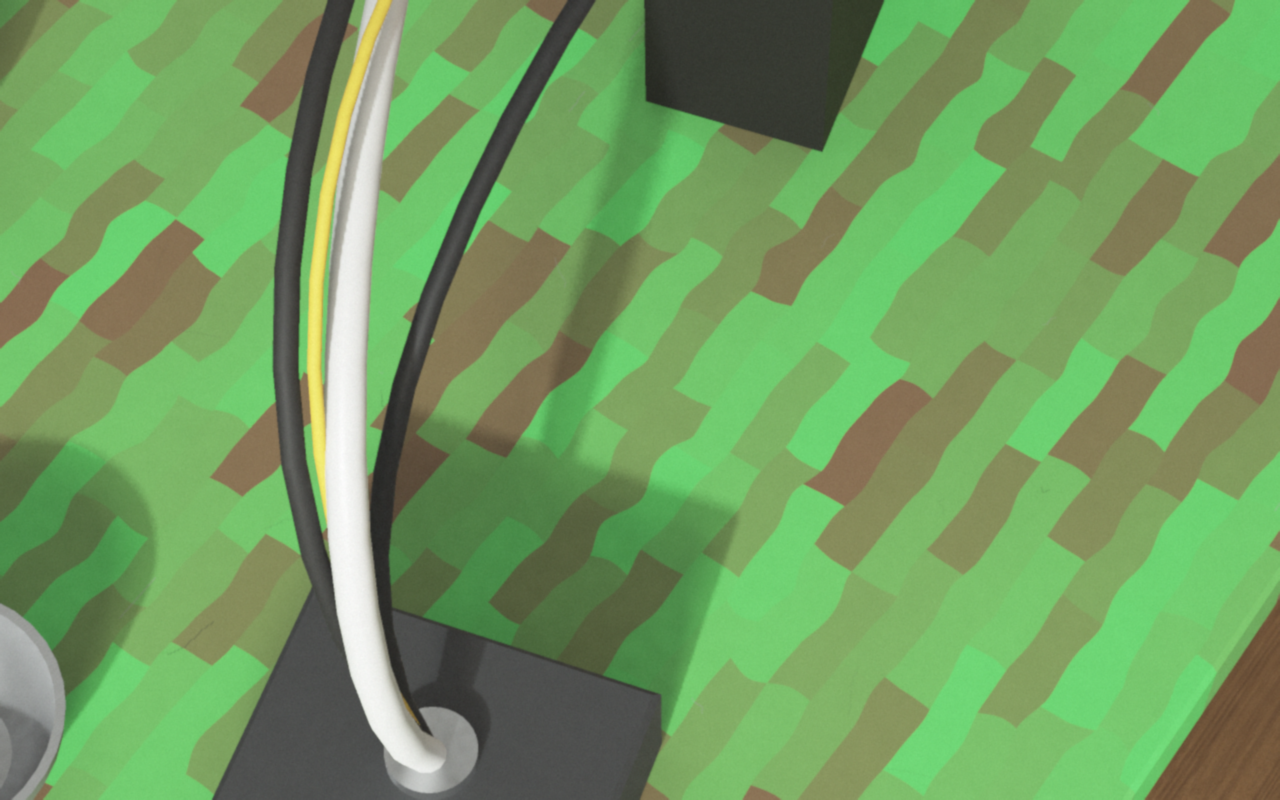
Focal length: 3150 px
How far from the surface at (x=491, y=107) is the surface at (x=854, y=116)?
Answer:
about 123 mm
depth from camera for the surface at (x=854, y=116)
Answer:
about 1066 mm
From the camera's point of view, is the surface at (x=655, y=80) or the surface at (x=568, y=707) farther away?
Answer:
the surface at (x=655, y=80)
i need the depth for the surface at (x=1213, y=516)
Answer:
about 985 mm
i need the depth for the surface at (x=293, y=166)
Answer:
about 774 mm
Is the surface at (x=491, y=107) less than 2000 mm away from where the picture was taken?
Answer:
yes
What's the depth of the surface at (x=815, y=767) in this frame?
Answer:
about 941 mm
